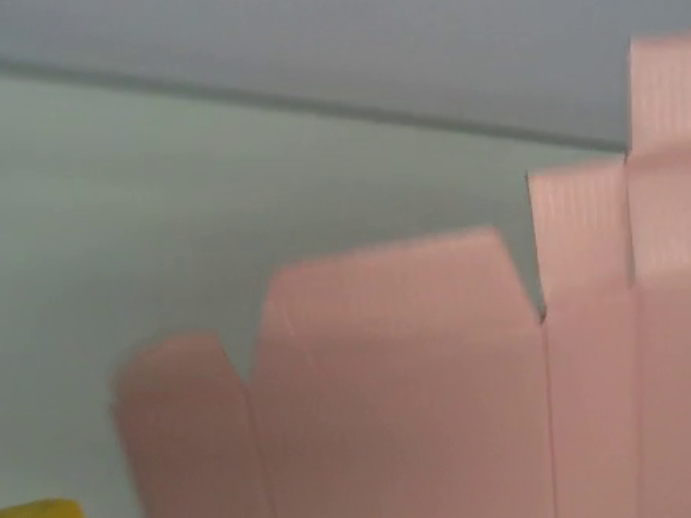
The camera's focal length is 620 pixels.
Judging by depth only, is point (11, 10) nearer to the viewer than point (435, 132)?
Yes
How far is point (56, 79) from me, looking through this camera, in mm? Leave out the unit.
527
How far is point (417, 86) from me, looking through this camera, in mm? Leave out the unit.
656
